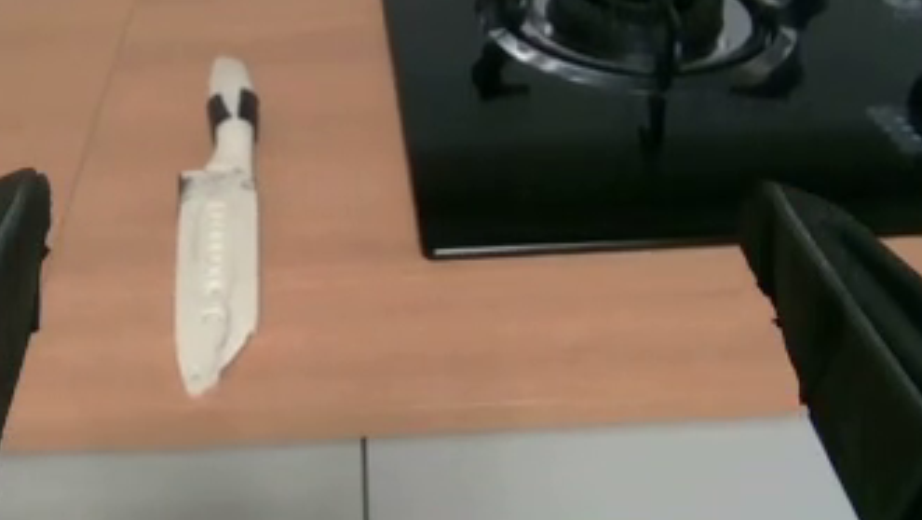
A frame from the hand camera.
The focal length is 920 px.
Measured across, the knife at [213, 239] comes to 4.3 cm.
The camera's distance to the knife at [213, 239] comes out to 46.4 cm.
